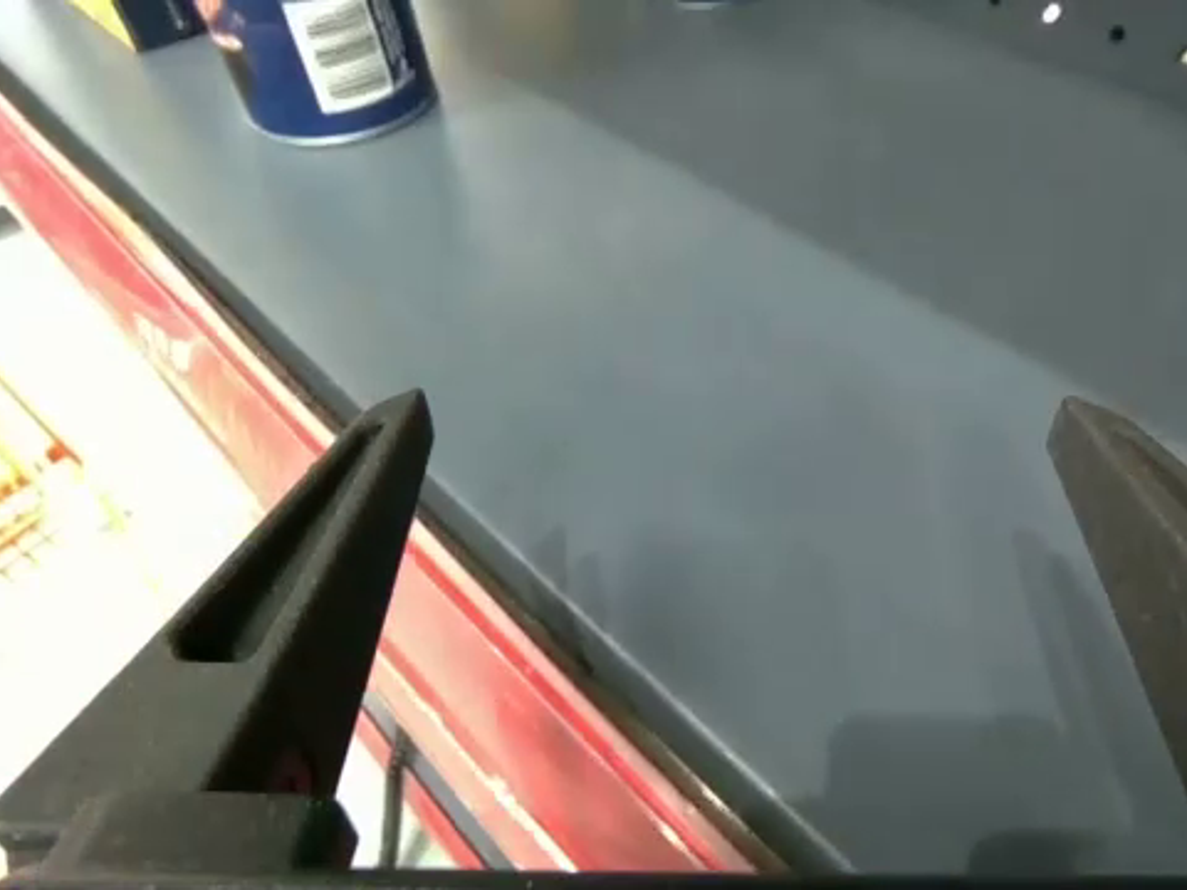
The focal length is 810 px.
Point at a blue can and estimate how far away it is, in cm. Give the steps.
Location: (327, 60)
Opposite edges: (231, 72), (429, 72)
Apparent span = 429 - 231 = 198 px
Actual span ≈ 6.8 cm
Depth = focal length * actual span / apparent span = 810 * 6.8 / 198 = 27.8 cm
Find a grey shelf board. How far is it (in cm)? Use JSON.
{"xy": [755, 245], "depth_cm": 25.8}
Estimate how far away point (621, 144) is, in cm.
29.9
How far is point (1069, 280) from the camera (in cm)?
24.9
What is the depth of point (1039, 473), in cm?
19.5
